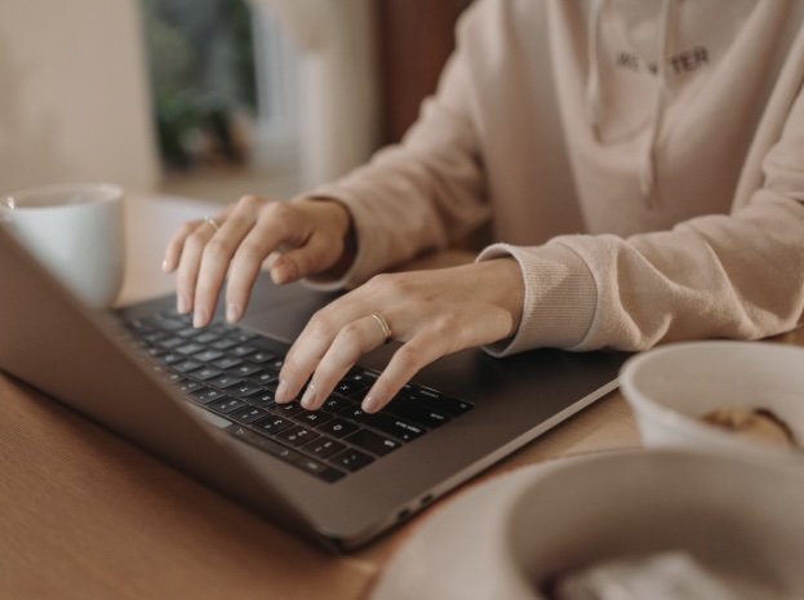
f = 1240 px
[request] Width across the sleeve cuff @ (549, 297), please. Roughly is fine.
[reply] The breadth of the sleeve cuff @ (549, 297) is about 4 inches.
[request] How far away from the viewer does the laptop keyboard @ (274, 426) sit? Roughly is fine.
[reply] The laptop keyboard @ (274, 426) is at a depth of 32 inches.
